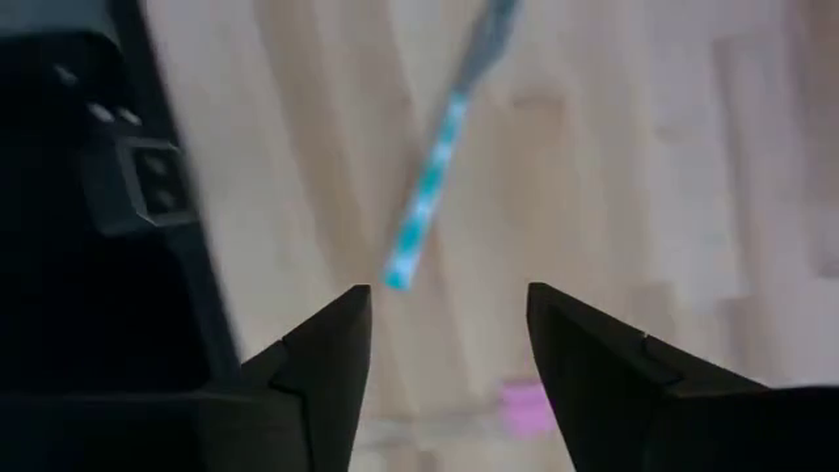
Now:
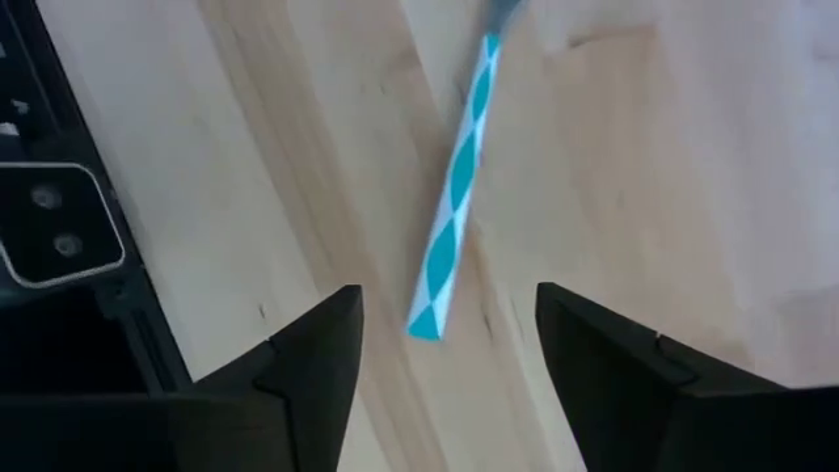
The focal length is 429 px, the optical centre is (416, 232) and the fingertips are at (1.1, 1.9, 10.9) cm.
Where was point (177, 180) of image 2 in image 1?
[231, 154]
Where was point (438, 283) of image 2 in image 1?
[406, 250]
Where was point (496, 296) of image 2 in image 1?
[444, 265]
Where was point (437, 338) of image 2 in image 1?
[402, 287]
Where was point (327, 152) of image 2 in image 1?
[340, 153]
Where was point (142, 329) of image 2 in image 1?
[193, 265]
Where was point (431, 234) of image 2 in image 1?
[405, 215]
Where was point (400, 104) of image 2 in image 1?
[395, 130]
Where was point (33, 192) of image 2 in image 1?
[147, 160]
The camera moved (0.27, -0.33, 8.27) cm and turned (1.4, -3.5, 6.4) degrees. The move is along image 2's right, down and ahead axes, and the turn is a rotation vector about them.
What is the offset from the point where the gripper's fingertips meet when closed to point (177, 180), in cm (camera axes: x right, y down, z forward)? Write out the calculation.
Match in image 1: (231, 154)
Lens distortion: small
Without the rotation = (231, 154) rotated by (-1.4, 3.5, -6.4) degrees = (255, 186)
Disparity in x = 255 - 177 = 78 px
Pixels from centre = 255 - 416 = -161 px
Depth = (focal length * move right - pixels from centre * move ahead) / disparity = (429 * 0.27 - (-161) * 8.27) / 78 = (115.83 - (-1331.47)) / 78 = 1447.3 / 78 = 18.6 cm
Right of the camera = (x - centre x) * depth / focal length = (177 - 416) * 18.6 / 429 = -10.4 cm
Down from the camera = (y - centre y) * depth / focal length = (180 - 232) * 18.6 / 429 = -2.3 cm
Offset = (right, down, depth) - fingertips = (-10.4, -2.3, 18.6) - (1.1, 1.9, 10.9) = (-11.5, -4.2, 7.7) cm
Between the fingers? no
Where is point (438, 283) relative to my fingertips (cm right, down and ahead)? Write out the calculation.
Match in image 1: (406, 250)
Lens distortion: small
Without the rotation = (406, 250) rotated by (-1.4, 3.5, -6.4) degrees = (435, 260)
Disparity in y = 260 - 283 = -23 px
Pixels from centre = 260 - 232 = 28 px
Depth = (focal length * move down - pixels from centre * move ahead) / disparity = (429 * (-0.33) - 28 * 8.27) / (-23) = (-141.57 - 231.56) / (-23) = -373.13 / (-23) = 16.2 cm
Right of the camera = (x - centre x) * depth / focal length = (438 - 416) * 16.2 / 429 = 0.8 cm
Down from the camera = (y - centre y) * depth / focal length = (283 - 232) * 16.2 / 429 = 1.9 cm
Offset = (right, down, depth) - fingertips = (0.8, 1.9, 16.2) - (1.1, 1.9, 10.9) = (-0.3, 0.0, 5.3) cm
Between the fingers? no
